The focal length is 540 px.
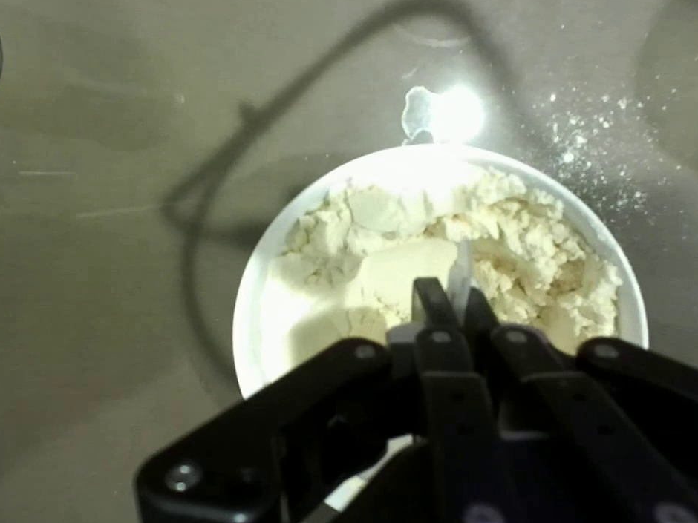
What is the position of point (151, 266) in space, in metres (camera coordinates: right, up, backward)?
(-0.109, -0.003, -0.302)

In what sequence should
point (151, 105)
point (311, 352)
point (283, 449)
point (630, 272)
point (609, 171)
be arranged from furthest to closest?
point (151, 105)
point (609, 171)
point (311, 352)
point (630, 272)
point (283, 449)

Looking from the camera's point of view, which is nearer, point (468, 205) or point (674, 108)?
point (468, 205)

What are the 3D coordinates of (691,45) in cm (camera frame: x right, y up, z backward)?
(15.5, 9.8, -24.6)

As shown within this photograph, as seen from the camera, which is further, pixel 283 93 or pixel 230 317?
pixel 230 317

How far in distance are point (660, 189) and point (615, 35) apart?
0.245 ft

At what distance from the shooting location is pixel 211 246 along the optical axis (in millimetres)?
295

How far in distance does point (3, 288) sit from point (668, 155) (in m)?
0.362

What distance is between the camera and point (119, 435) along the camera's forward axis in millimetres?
323

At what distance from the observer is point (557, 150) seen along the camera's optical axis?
26.2 centimetres

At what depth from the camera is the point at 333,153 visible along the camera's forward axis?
0.277m

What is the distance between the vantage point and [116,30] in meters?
0.282

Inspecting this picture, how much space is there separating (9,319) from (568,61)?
0.334 metres

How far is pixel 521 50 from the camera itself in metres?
0.256

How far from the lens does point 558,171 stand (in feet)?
0.864

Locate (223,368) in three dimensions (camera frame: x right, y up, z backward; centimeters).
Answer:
(-7.0, -6.0, -30.6)

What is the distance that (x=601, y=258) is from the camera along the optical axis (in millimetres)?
205

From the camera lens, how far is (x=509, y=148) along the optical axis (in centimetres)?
26.5

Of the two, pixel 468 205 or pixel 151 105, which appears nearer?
pixel 468 205

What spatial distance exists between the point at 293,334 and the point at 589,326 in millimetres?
120

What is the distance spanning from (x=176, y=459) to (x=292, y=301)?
144 millimetres

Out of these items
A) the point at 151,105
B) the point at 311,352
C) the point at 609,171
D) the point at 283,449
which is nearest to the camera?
the point at 283,449

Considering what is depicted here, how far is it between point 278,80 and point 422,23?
76 millimetres
